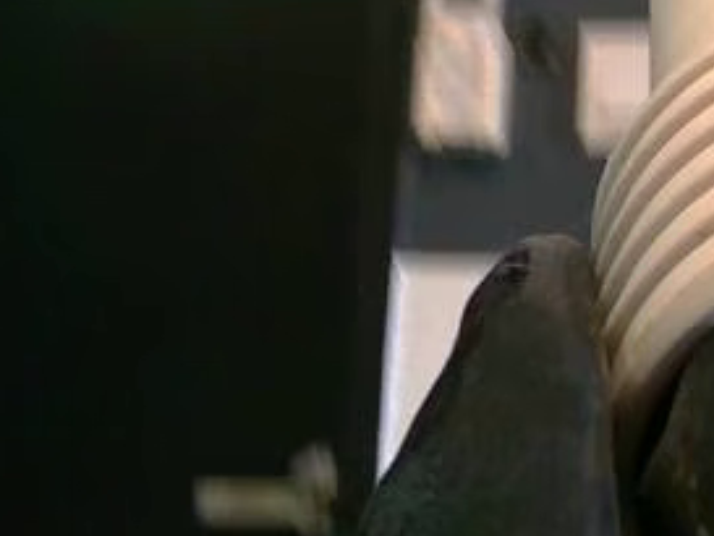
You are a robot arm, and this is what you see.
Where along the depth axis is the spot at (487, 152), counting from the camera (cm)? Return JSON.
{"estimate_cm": 74.7}
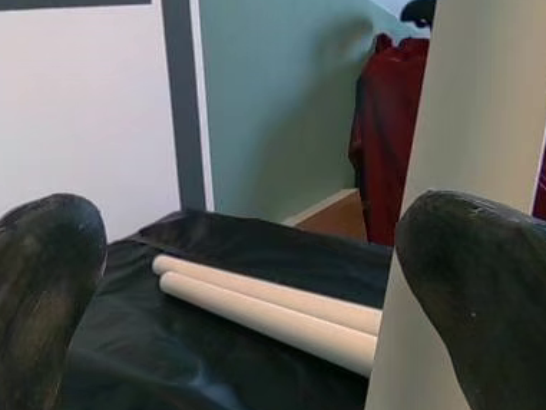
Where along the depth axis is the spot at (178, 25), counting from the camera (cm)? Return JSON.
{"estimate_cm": 99.4}
